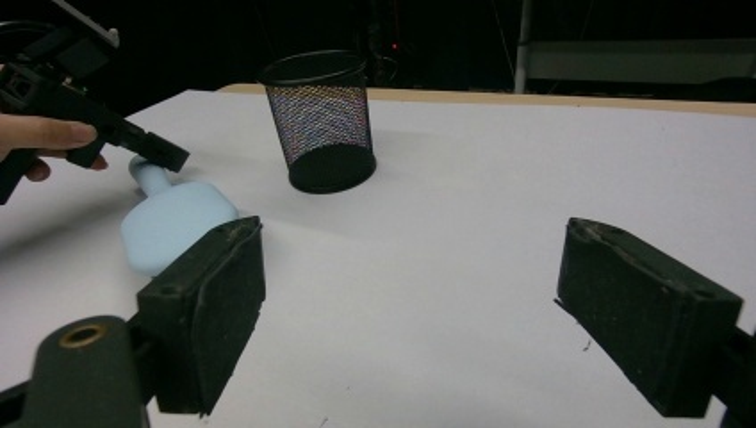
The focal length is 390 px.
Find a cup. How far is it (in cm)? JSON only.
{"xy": [312, 82], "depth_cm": 27.9}
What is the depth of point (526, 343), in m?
0.196
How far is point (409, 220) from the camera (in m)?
0.289
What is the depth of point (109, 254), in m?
0.302
